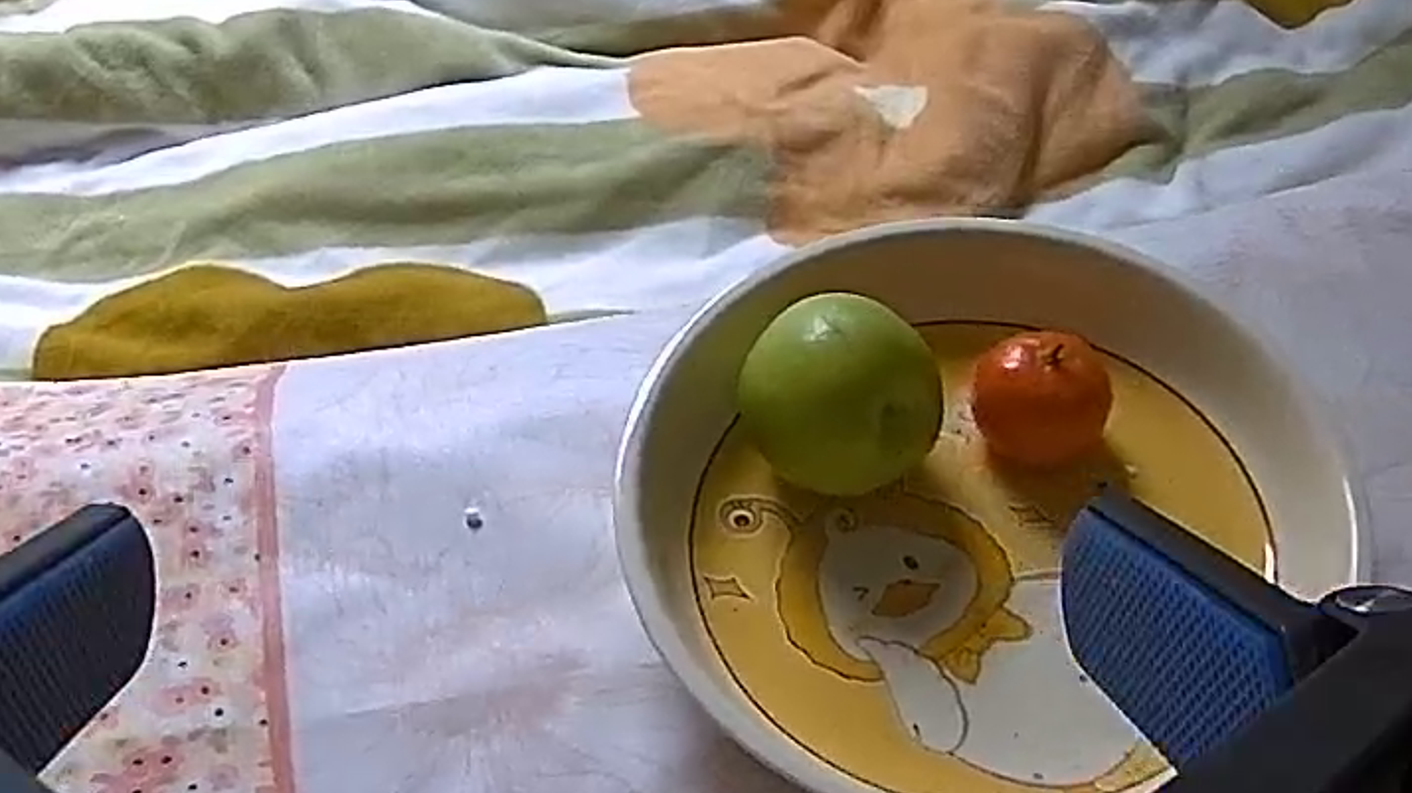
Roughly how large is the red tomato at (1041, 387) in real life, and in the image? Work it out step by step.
Actual span: about 3.8 cm
Endpoints: (1041, 331), (1041, 467)
Span in pixels = 467 - 331 = 136 px
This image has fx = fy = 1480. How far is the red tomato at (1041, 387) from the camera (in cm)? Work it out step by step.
Depth = focal length * actual span / span in pixels = 1480 * 3.8 / 136 = 41.4 cm
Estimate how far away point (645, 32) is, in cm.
87.5
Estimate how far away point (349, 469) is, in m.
0.421
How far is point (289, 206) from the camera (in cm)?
77.3
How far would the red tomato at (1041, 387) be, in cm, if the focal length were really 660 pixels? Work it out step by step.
Depth = focal length * actual span / span in pixels = 660 * 3.8 / 136 = 18.4 cm
